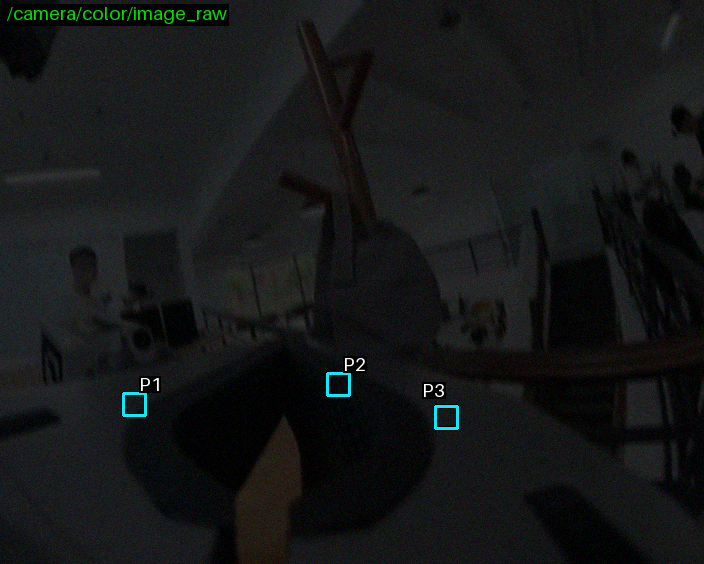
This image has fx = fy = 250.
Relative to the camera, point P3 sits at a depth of 2.2 in.
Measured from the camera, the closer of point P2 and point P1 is point P1.
